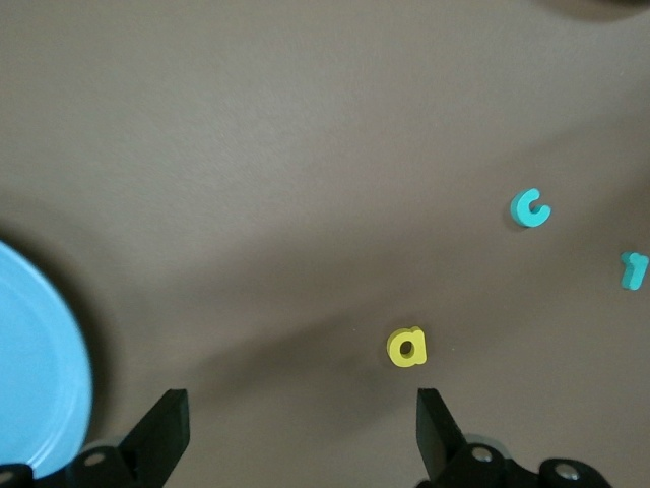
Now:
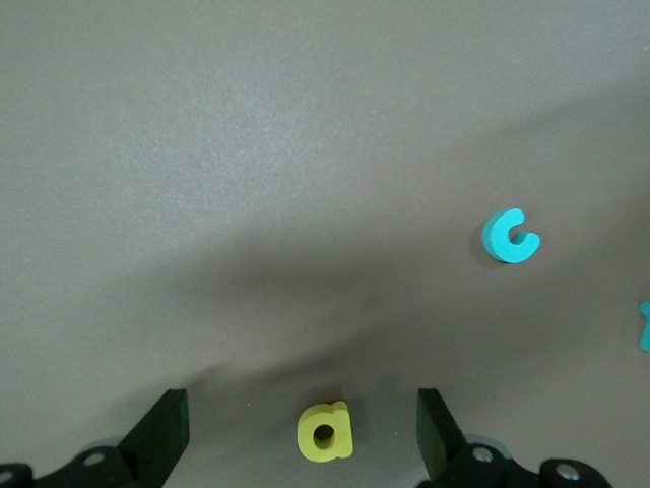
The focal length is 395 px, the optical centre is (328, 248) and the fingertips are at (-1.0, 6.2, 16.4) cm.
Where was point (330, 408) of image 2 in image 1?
[410, 330]
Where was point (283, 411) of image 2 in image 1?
[376, 335]
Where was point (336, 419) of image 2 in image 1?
[415, 337]
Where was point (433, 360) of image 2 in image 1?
[476, 296]
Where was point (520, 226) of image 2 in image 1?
[537, 200]
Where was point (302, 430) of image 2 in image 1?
[392, 345]
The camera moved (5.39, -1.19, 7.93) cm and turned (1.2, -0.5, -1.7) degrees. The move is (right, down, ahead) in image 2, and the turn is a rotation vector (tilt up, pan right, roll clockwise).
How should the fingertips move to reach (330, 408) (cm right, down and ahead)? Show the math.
Same point in image 1: (410, 330)
Lens distortion: small
Corrected for the turn = (410, 330) rotated by (-1.2, 0.5, 1.7) degrees = (411, 341)
Parallax in x = 411 − 330 = 81 px
Pixels from centre = 411 − 328 = 83 px
Depth = (focal length × move right − pixels from centre × move ahead) / parallax = (395 × 5.39 − 83 × 7.93) / 81 = (2129.05 − 658.19) / 81 = 1470.86 / 81 = 18.2 cm
Right of the camera = (x − centre x) × depth / focal length = (330 − 328) × 18.2 / 395 = 0.1 cm
Down from the camera = (y − centre y) × depth / focal length = (408 − 248) × 18.2 / 395 = 7.4 cm
Offset = (right, down, depth) − fingertips = (0.1, 7.4, 18.2) − (-1.0, 6.2, 16.4) = (1.1, 1.2, 1.8) cm
If I closed now, would that point be between the fingertips? no
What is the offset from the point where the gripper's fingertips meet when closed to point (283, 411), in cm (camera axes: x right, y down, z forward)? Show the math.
Same point in image 1: (376, 335)
Lens distortion: small
Corrected for the turn = (376, 335) rotated by (-1.2, 0.5, 1.7) degrees = (377, 345)
Parallax in x = 377 − 283 = 94 px
Pixels from centre = 377 − 328 = 49 px
Depth = (focal length × move right − pixels from centre × move ahead) / parallax = (395 × 5.39 − 49 × 7.93) / 94 = (2129.05 − 388.57) / 94 = 1740.48 / 94 = 18.5 cm
Right of the camera = (x − centre x) × depth / focal length = (283 − 328) × 18.5 / 395 = -2.1 cm
Down from the camera = (y − centre y) × depth / focal length = (411 − 248) × 18.5 / 395 = 7.6 cm
Offset = (right, down, depth) − fingertips = (-2.1, 7.6, 18.5) − (-1.0, 6.2, 16.4) = (-1.1, 1.4, 2.1) cm
If I closed now, would that point be between the fingertips? no
